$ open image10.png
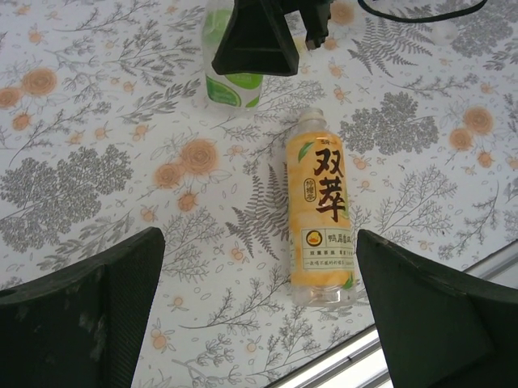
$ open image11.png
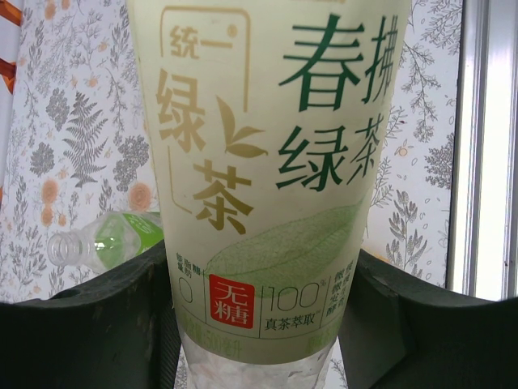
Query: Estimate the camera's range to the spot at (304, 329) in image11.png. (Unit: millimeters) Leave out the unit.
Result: 84
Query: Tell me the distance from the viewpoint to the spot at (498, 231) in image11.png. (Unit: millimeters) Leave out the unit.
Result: 284
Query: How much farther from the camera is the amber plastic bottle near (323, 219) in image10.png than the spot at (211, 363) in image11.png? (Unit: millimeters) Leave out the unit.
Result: 205
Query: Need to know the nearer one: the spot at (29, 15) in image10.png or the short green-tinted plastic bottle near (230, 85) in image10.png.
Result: short green-tinted plastic bottle near (230, 85) in image10.png
